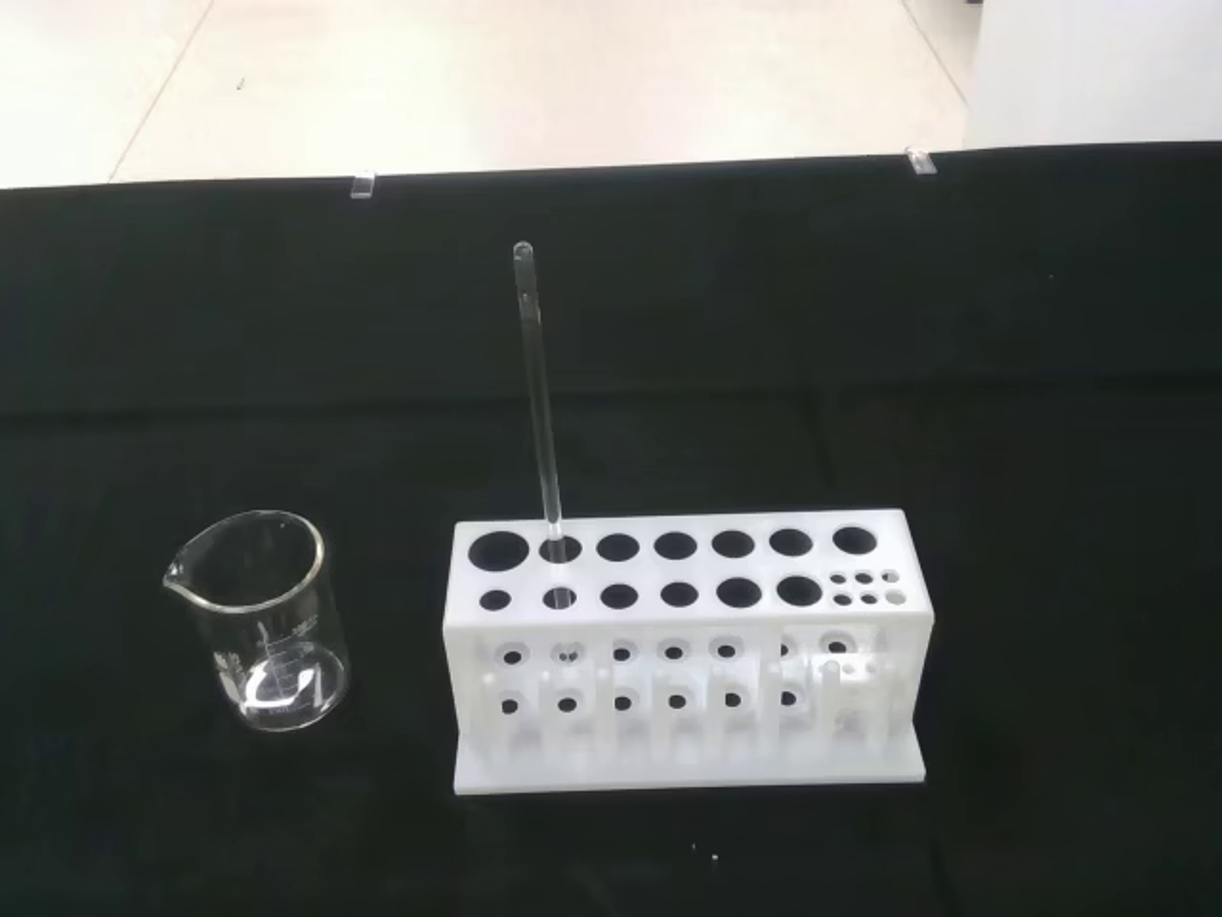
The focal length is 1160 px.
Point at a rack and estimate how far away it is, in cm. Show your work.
Pixel: (690, 646)
Endpoints: (448, 657), (927, 645)
Size in pixels = sqrt((927 - 448)^2 + (657 - 645)^2) = 479 px
True size: about 22.6 cm
Distance from the camera = focal length * true size / size in pixels = 1160 * 22.6 / 479 = 54.7 cm
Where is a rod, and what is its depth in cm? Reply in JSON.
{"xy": [537, 402], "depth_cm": 53.7}
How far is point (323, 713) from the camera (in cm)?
60.7
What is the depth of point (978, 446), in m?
0.767
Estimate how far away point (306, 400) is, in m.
0.813
